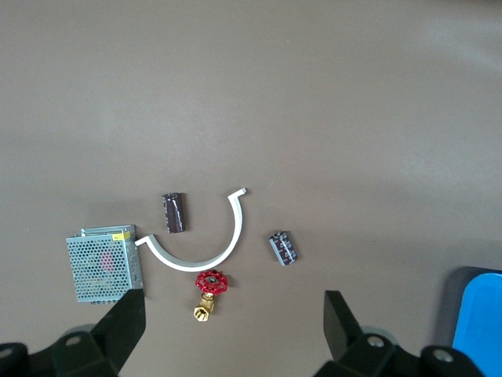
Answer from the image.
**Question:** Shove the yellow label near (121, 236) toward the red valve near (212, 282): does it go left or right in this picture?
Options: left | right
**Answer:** right

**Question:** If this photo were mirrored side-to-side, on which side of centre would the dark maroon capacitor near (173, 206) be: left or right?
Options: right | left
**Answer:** right

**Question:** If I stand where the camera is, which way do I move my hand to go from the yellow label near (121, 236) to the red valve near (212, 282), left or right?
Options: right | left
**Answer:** right

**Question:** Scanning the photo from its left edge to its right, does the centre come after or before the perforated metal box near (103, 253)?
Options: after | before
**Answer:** after

